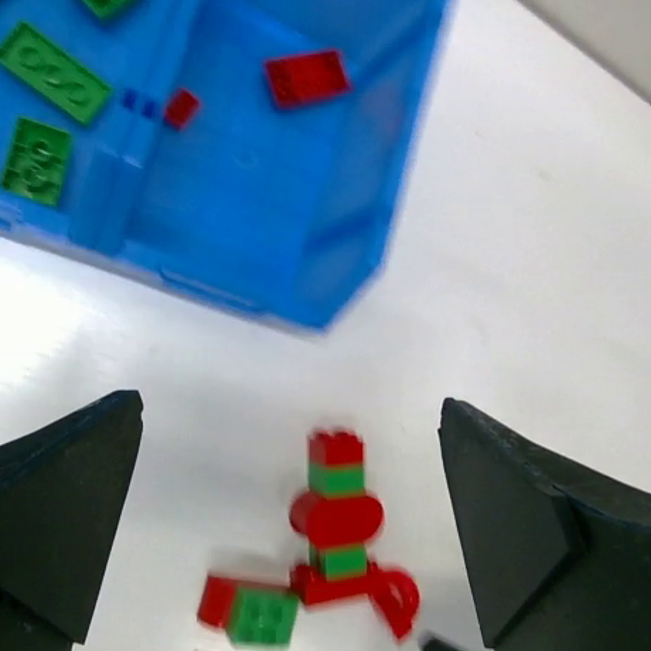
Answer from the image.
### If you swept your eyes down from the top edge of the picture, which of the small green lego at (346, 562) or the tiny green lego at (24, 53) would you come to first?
the tiny green lego

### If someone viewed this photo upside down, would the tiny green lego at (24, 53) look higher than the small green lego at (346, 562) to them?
no

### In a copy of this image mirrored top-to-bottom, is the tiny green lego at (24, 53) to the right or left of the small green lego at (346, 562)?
left

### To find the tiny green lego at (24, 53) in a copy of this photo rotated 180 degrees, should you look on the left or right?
right

